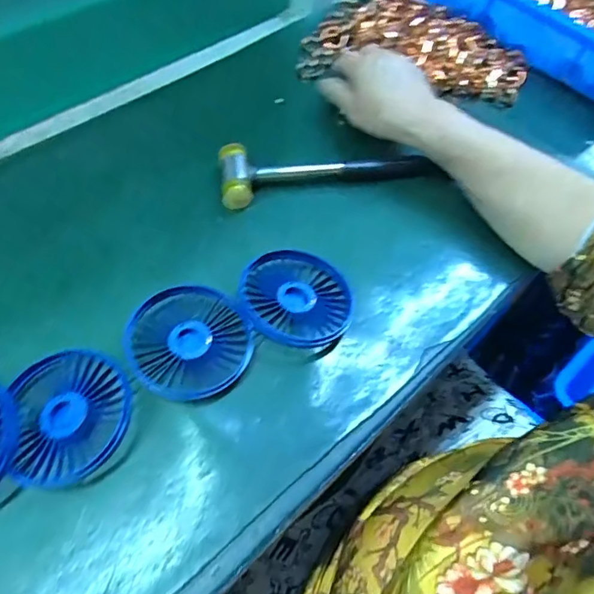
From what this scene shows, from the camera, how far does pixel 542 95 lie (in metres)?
0.53

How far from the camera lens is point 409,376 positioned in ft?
1.16

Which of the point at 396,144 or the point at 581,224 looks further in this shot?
the point at 396,144

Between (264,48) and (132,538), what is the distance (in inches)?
18.68

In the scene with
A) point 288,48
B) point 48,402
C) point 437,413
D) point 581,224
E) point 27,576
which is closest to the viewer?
point 27,576

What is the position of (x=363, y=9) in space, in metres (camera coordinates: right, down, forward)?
(0.081, -0.348, 0.579)

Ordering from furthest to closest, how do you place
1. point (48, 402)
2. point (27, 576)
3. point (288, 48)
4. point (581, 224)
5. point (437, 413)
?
point (437, 413) > point (288, 48) > point (581, 224) > point (48, 402) > point (27, 576)

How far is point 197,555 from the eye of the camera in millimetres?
285

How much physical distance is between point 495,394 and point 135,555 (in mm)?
459

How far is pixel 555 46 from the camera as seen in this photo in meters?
0.51

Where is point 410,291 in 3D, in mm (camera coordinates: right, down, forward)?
(93, -5, 391)

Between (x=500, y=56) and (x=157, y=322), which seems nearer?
(x=157, y=322)

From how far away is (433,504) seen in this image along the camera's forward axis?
0.35 metres

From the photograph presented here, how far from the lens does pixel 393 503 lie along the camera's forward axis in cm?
36.9

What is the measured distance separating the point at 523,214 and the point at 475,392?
0.883 feet

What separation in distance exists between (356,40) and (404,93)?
0.597ft

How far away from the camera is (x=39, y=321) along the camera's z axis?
360mm

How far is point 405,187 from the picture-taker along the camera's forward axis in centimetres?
44.4

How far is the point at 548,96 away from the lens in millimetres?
529

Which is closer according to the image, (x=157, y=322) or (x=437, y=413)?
(x=157, y=322)

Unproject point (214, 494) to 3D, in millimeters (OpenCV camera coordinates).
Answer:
(-52, 125, 302)

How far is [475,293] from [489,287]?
1.4 centimetres

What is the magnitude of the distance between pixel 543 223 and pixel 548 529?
25.6cm
